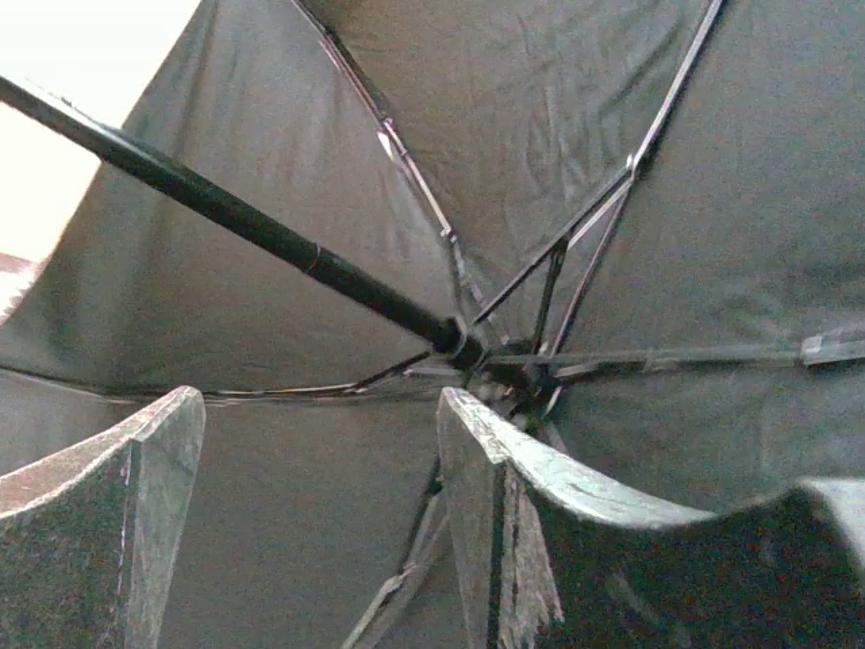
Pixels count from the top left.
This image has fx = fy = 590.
<question>What lateral offset do the fingertips have to make up to be aligned with the black shaft near x=118, y=149?</question>
<answer>left: 5.4 cm</answer>
